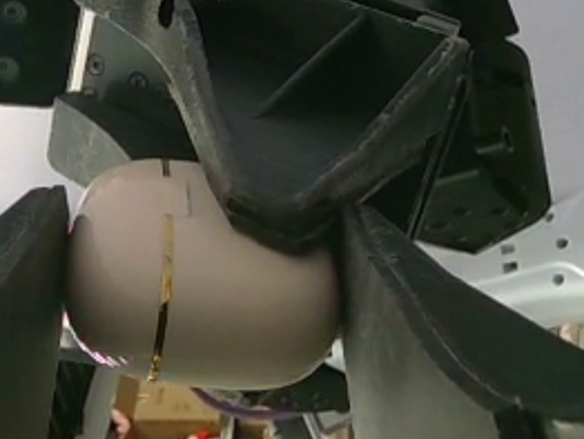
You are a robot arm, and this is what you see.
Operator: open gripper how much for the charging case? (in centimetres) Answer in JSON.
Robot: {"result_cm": 2.9}
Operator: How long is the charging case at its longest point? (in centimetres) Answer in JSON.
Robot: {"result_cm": 4.2}
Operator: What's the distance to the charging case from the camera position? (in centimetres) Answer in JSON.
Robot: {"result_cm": 13.1}
